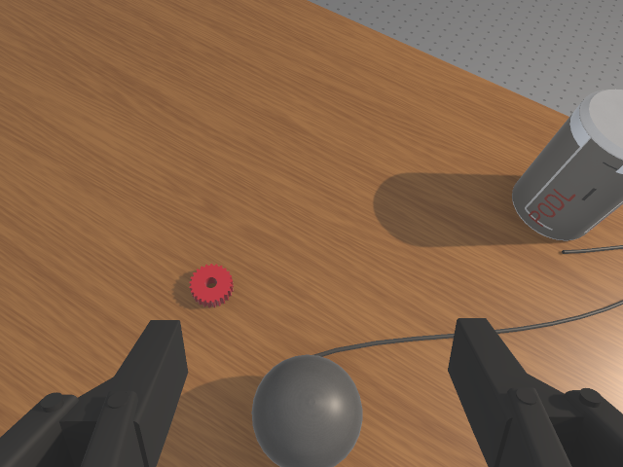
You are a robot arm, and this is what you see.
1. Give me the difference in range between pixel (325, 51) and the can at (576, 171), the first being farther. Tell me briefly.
Looks like 165 mm.
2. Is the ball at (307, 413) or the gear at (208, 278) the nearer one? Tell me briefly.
The ball, I think.
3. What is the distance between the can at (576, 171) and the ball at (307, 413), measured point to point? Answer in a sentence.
The distance is about 260 mm.
